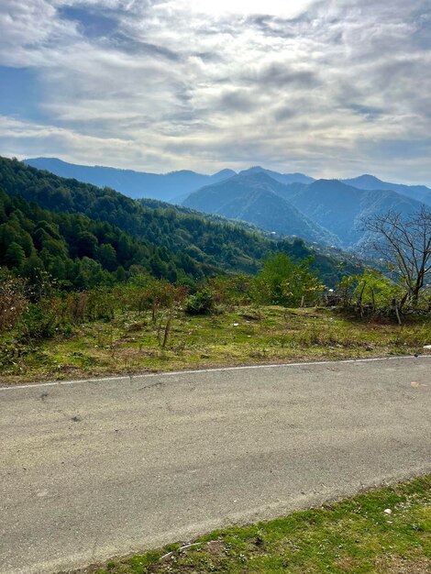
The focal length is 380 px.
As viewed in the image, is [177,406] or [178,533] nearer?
[178,533]

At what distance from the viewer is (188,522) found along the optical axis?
4824 mm

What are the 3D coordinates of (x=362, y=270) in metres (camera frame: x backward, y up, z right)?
(-22.38, 0.99, 8.60)

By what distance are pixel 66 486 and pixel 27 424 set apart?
1.81m

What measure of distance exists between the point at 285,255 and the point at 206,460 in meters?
29.4

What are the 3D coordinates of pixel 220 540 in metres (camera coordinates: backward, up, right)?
(-4.56, -3.02, 0.06)

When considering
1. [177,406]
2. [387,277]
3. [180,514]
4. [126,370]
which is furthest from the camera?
[387,277]

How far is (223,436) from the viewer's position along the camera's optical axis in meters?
6.79

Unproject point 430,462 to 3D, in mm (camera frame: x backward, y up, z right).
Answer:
(-6566, -3011, 3687)

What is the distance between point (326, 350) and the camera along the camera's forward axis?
40.0 ft

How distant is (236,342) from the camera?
12742 millimetres

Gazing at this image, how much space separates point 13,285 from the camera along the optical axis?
1378cm

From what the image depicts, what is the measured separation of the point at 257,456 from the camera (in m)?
6.31

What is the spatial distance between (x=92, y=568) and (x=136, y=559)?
18.1 inches

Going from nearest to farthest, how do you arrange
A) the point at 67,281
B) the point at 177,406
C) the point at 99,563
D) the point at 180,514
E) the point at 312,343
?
the point at 99,563 → the point at 180,514 → the point at 177,406 → the point at 312,343 → the point at 67,281

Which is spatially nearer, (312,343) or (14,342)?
(14,342)

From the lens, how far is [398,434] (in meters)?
7.36

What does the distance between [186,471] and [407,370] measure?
771cm

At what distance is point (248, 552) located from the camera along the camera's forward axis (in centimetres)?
440

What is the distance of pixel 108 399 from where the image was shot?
7734 mm

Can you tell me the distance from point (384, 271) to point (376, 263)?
976mm

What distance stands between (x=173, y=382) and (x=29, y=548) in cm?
471

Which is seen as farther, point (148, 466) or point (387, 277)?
point (387, 277)
